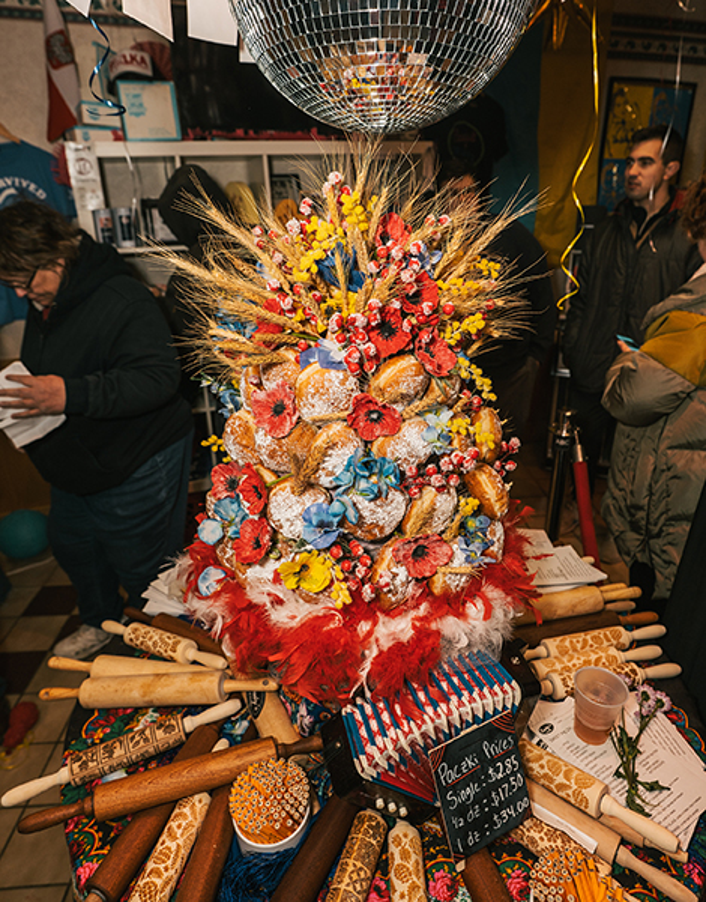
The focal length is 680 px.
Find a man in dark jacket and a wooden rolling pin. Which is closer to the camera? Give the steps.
Man in dark jacket: pixel (627, 275), depth ≈ 212.4 cm
Wooden rolling pin: pixel (167, 783), depth ≈ 82.6 cm
Depths: 82.6 < 212.4
Closer: wooden rolling pin
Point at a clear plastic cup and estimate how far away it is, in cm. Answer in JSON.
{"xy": [597, 704], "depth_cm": 90.1}
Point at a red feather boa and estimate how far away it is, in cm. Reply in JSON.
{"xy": [355, 627], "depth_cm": 85.8}
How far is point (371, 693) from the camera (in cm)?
85.3
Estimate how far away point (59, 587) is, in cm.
225.7
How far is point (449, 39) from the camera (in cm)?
62.8
